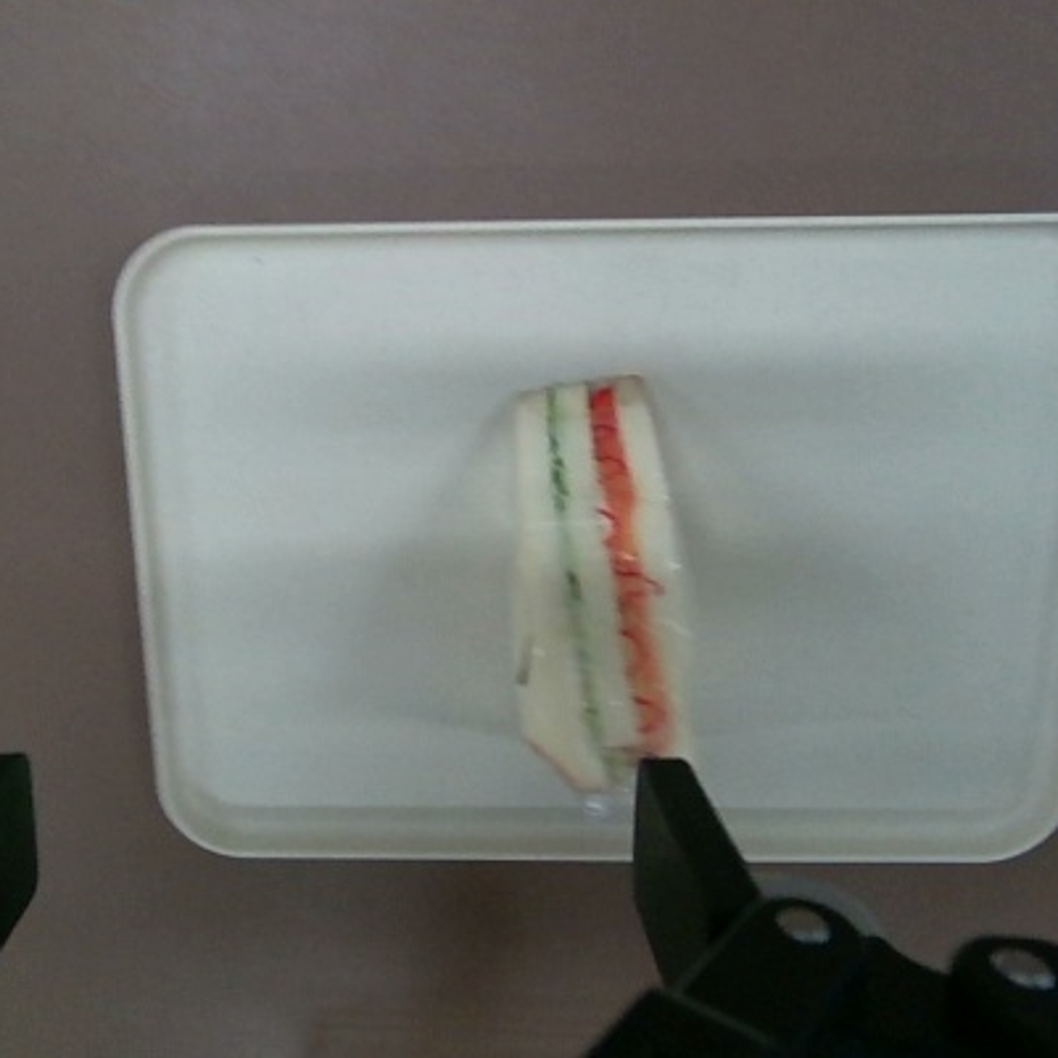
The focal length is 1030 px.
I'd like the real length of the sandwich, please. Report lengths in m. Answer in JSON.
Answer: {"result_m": 0.148}
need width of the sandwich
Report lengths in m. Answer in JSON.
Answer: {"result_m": 0.059}
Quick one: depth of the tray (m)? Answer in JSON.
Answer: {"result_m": 0.417}
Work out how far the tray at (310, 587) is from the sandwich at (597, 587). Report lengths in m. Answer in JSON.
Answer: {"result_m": 0.127}
